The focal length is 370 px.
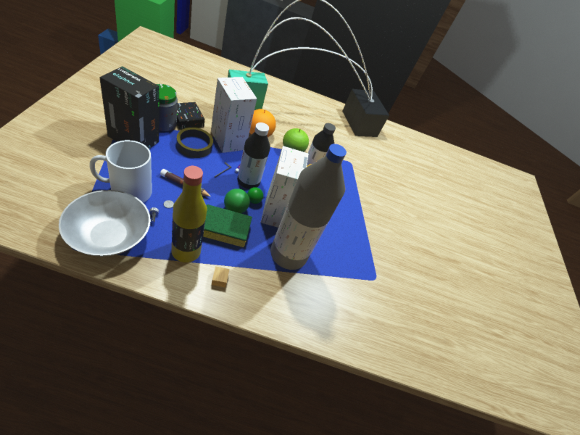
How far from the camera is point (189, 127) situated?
1.010 metres

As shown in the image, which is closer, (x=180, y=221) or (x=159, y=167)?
(x=180, y=221)

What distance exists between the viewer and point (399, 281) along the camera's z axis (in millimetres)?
873

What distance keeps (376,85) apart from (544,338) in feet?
5.400

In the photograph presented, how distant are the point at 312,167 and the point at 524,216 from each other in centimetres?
88.5

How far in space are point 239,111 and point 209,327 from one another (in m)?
0.900

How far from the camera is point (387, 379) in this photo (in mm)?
715

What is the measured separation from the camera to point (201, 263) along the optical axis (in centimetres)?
76.5

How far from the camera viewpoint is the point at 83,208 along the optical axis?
74.2 cm

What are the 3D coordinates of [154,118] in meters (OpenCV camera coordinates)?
(-0.322, -0.236, 0.879)

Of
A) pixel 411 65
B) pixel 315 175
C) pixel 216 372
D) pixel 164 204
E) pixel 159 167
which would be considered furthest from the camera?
pixel 411 65

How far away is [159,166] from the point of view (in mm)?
900

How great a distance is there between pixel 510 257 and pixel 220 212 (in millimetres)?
804

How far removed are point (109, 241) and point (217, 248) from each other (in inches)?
8.45

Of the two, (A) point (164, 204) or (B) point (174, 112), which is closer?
(A) point (164, 204)

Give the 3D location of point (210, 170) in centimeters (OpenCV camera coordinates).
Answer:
(-20.1, -11.9, 93.6)

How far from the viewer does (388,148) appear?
1207 millimetres

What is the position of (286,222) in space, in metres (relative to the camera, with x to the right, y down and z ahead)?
(-0.008, 0.009, 0.727)

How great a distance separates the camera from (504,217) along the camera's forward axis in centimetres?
113.8

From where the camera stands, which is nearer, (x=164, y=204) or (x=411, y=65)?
(x=164, y=204)

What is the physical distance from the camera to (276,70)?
2.691 metres

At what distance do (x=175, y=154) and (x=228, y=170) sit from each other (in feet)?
0.463

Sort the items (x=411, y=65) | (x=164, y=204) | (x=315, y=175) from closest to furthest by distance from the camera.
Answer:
(x=315, y=175) < (x=164, y=204) < (x=411, y=65)
